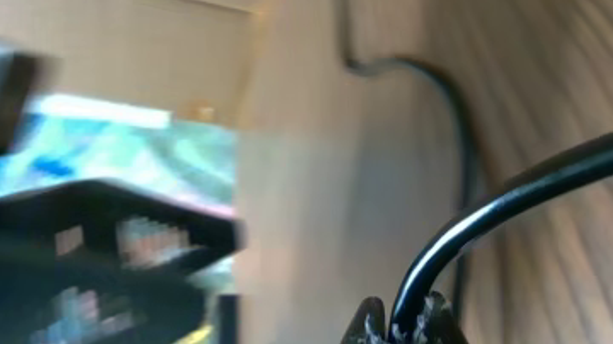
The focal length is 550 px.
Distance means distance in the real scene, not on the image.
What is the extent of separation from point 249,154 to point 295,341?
337mm

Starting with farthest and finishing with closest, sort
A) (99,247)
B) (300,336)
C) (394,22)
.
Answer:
(300,336) > (99,247) > (394,22)

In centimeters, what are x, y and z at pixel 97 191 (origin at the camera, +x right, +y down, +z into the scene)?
(-9.7, 0.9, 28.1)

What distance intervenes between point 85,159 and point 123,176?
0.214 ft

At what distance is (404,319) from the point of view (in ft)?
0.267

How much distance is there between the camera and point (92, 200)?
11.01 inches

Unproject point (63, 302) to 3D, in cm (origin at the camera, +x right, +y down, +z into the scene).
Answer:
(-7.1, 3.8, 17.9)

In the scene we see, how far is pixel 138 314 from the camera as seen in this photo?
7.25 inches

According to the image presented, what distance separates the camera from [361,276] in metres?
0.258

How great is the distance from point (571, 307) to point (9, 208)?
213 mm

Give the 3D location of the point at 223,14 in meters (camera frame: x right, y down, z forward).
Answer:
(-0.110, -0.216, 0.772)

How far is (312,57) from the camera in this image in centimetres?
42.4

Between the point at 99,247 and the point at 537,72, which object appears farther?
the point at 99,247

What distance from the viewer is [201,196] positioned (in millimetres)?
1048

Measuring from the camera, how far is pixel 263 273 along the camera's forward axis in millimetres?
492

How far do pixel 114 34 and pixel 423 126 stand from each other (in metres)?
0.670

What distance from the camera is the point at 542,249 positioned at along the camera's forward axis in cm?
13.4

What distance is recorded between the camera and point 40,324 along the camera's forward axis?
17.8cm

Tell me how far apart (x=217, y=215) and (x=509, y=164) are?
0.169 metres

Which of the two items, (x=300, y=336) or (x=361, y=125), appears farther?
(x=300, y=336)

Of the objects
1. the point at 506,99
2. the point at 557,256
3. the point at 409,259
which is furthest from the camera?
the point at 409,259

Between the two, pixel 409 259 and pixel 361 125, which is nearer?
pixel 409 259

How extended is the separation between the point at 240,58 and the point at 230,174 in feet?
0.835
